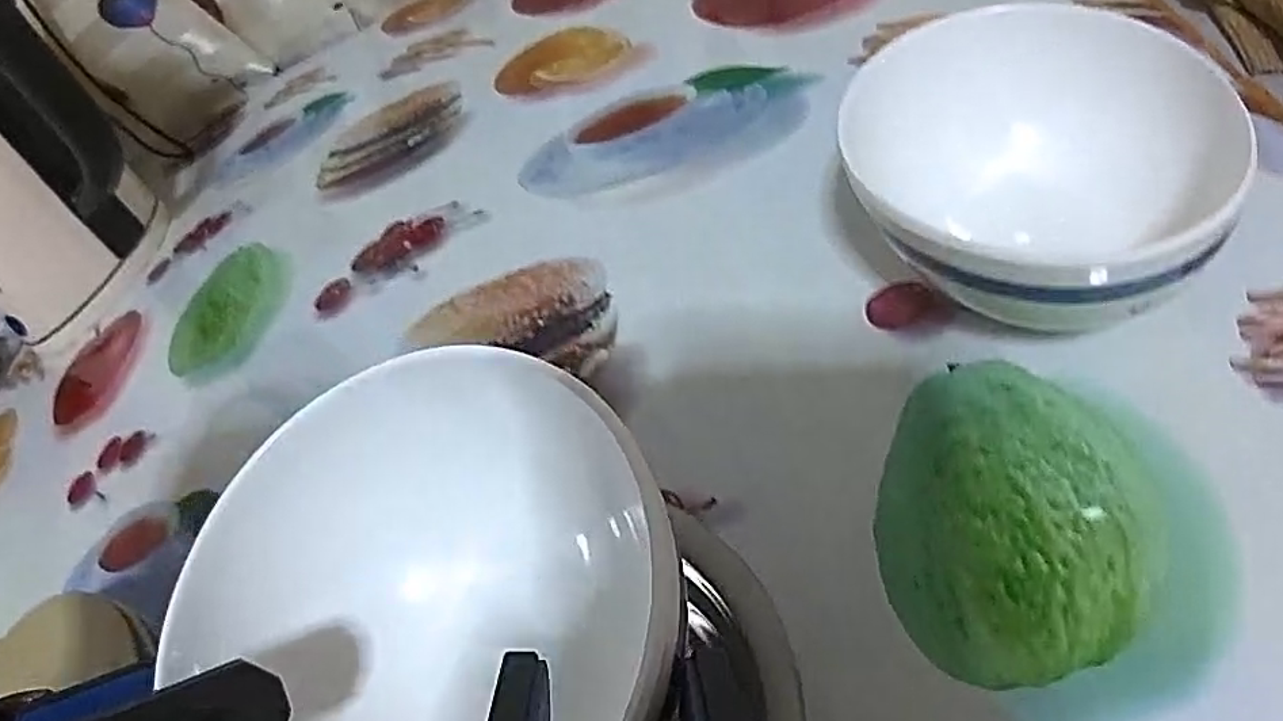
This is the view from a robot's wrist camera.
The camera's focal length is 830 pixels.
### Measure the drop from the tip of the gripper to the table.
0.070 metres.

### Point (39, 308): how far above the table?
0.037 metres.

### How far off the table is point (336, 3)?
0.029 metres.

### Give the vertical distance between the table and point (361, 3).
0.020 metres.

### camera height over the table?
0.188 metres.

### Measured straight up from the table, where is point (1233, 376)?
0.000 metres.

